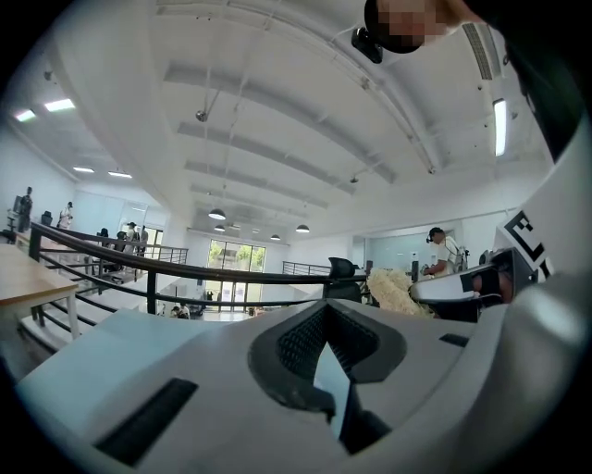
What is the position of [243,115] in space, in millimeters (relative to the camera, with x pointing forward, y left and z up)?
(2268, 973, 2333)

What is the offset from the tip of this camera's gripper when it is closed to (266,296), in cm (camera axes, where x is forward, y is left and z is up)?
(739.2, 144.2, -380.5)

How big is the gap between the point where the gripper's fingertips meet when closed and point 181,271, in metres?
1.007

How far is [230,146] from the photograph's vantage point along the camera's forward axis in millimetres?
2968

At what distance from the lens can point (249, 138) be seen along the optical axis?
2927 millimetres

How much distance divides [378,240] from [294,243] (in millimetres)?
4313

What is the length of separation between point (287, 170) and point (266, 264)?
4.981m

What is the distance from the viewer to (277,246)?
7524 mm

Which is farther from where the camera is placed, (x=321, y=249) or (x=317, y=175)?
(x=321, y=249)

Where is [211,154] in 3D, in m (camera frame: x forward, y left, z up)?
(3.366, 2.293, 2.169)

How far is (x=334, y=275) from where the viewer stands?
1.072 metres

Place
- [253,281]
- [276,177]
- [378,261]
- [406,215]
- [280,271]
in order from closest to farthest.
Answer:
[253,281] < [406,215] < [276,177] < [378,261] < [280,271]

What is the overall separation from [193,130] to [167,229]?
3526 mm

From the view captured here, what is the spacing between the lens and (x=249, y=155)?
11.476ft

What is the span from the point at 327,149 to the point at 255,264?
6.202 meters

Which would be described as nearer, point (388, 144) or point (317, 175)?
point (388, 144)

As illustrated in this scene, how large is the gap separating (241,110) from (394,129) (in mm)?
3021

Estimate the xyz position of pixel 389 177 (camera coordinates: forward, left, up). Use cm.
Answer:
(347.4, -290.5, 156.1)

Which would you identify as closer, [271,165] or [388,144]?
[388,144]

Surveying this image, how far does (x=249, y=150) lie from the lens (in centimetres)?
312.9

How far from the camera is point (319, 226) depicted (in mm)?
6414

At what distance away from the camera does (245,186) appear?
4.910m

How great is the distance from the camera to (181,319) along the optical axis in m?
0.556

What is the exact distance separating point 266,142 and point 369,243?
5664mm

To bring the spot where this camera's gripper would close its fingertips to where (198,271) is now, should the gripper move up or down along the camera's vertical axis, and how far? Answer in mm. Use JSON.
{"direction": "down", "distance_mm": 229}

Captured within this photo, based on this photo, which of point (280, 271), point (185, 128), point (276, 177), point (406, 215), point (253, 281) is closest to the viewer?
point (253, 281)

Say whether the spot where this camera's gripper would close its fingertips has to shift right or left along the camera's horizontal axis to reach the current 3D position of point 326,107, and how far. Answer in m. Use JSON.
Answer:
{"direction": "right", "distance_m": 0.602}
